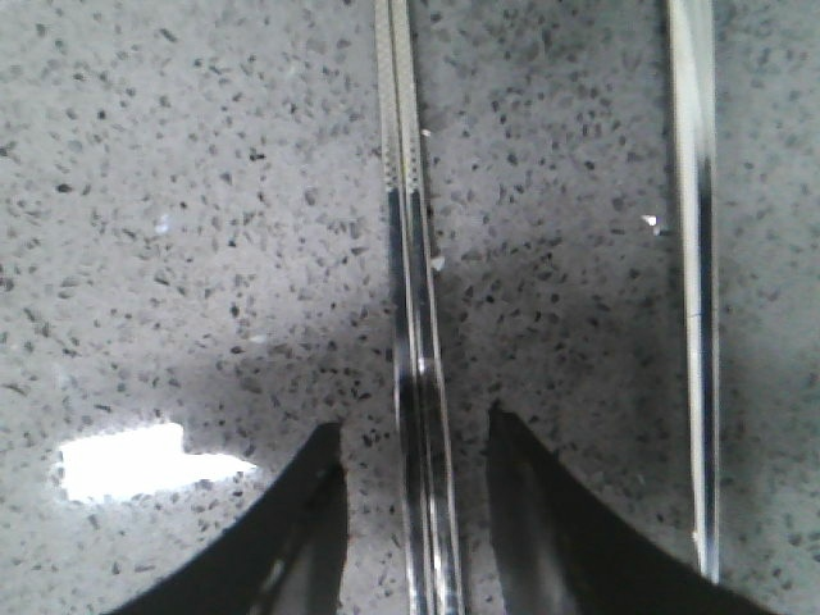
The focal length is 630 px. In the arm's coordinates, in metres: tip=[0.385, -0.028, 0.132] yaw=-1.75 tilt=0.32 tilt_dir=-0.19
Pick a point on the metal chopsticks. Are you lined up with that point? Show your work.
Metal chopsticks: pixel (408, 256)
Spot straight below the gripper: (420, 437)
Gap right in the picture ≈ -0.001 m
Gap up in the picture ≈ 0.038 m
Picture right, in the arm's axes = (cos(yaw), sin(yaw)) = (cos(-1.75), sin(-1.75)) = (-0.178, -0.984)
Picture up, in the arm's axes = (-sin(yaw), cos(yaw)) = (0.984, -0.178)
Move = gap right × picture right + gap up × picture up = -0.001 × (-0.178, -0.984) + 0.038 × (0.984, -0.178) = (0.038, -0.006) m
New position = tip + move = (0.385, -0.028) + (0.038, -0.006) = (0.423, -0.034) m
Length of the move = √(0.038² + (-0.006)²) = 0.038 m
Lined up (within 0.02 m)? 0.038 ≥ 0.02, so no
